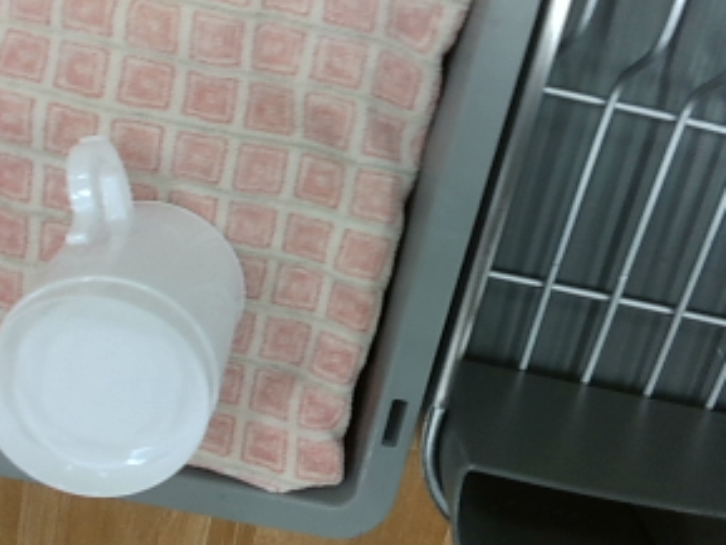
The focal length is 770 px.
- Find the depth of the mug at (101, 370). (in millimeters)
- The depth is 220 mm.
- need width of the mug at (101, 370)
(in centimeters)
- It's about 5.9 cm across.
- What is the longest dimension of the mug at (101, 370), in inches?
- My estimate is 4.0 in.
